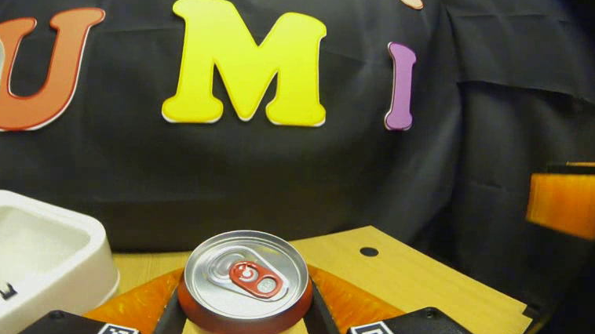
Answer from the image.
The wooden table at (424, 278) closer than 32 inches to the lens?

Yes

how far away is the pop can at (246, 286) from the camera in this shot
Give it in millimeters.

103 millimeters

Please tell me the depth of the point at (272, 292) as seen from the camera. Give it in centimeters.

10.4 centimeters

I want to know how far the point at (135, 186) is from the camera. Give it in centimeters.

39.9 centimeters

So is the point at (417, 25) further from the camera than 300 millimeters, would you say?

Yes

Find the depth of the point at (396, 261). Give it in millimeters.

575 millimeters

